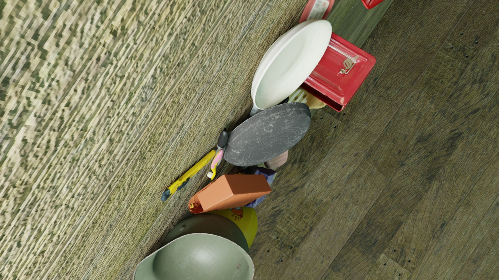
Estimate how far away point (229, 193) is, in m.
0.75
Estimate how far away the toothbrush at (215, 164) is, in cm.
68.6
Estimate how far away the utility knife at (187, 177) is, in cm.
59.5
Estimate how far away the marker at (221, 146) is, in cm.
67.4
